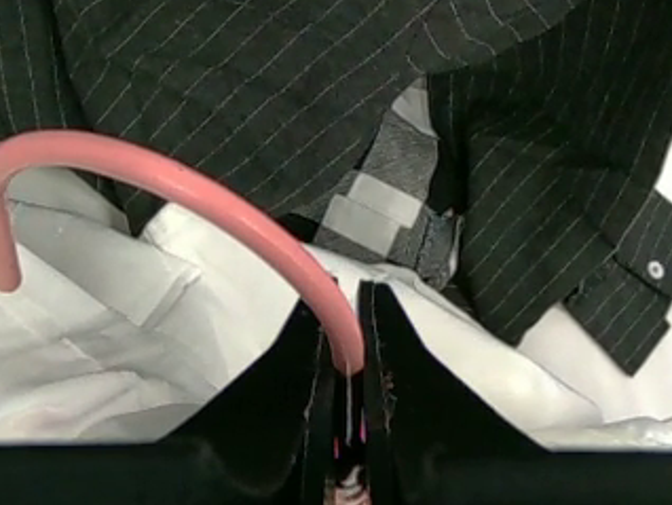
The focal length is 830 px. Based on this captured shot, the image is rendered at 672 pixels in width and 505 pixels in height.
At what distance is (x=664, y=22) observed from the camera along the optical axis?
1.016 ft

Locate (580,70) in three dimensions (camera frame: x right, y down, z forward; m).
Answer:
(0.113, -0.084, 0.371)

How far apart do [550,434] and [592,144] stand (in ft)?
0.45

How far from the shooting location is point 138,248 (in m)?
0.36

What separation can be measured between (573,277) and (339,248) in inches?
4.76

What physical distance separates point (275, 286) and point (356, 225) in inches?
3.08

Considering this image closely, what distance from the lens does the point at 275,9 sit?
28.8 centimetres

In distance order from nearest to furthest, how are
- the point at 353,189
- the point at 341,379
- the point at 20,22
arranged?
the point at 341,379 < the point at 20,22 < the point at 353,189

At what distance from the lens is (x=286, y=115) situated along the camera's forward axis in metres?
0.32

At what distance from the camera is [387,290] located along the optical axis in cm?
13.9

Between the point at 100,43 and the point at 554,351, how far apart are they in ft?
0.98

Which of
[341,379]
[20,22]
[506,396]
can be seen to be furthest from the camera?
[506,396]

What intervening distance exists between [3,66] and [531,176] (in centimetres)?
25.7

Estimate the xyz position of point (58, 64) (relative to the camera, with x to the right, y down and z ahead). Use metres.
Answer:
(-0.123, -0.084, 0.365)

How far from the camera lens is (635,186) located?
36.1cm

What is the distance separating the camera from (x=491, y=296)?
444mm

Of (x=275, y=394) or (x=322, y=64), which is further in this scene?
(x=322, y=64)

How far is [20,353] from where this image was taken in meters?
0.26

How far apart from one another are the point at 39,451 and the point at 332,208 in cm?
38.8

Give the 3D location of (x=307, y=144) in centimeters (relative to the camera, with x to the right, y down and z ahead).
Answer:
(-1.1, -4.3, 32.6)

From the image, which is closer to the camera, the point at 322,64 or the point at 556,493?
the point at 556,493

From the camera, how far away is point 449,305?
17.10 inches

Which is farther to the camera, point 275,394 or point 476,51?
point 476,51
